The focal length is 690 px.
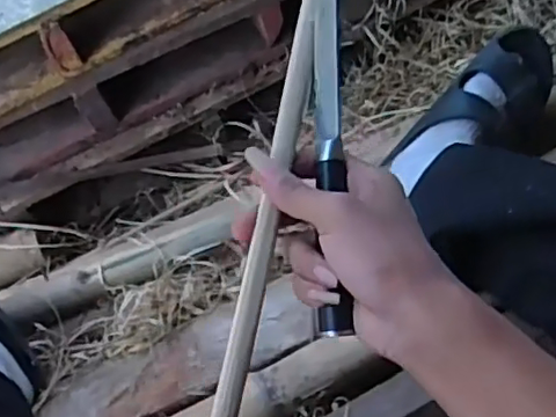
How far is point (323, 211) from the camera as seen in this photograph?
0.35 m

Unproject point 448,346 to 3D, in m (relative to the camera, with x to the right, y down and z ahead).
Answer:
(0.083, 0.067, 0.329)

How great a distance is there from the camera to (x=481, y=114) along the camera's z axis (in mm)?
713

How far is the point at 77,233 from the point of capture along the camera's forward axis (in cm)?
103.7

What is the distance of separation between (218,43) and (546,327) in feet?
2.20

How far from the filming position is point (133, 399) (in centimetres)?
70.7

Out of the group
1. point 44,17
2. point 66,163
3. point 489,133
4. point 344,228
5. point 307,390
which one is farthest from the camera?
point 66,163

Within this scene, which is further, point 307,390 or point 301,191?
point 307,390

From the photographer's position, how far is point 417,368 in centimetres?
34.3

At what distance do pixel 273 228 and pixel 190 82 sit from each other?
2.288ft

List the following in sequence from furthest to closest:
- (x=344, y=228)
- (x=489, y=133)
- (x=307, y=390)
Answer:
(x=489, y=133), (x=307, y=390), (x=344, y=228)

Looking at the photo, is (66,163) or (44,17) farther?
(66,163)

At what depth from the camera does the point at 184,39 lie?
96.7 cm

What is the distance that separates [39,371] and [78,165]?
15.00 inches

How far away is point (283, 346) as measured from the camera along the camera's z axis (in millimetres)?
680

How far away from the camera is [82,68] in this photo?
93.1cm

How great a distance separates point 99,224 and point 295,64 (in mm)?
765

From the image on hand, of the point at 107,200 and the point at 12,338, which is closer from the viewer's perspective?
the point at 12,338

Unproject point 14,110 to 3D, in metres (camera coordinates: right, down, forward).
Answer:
(-0.355, -0.132, 0.946)

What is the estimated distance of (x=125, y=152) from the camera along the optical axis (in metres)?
1.04

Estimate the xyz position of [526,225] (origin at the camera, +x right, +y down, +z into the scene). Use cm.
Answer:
(19.1, 1.3, 52.0)

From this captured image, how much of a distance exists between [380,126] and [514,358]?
0.73 metres

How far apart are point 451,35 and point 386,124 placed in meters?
0.20
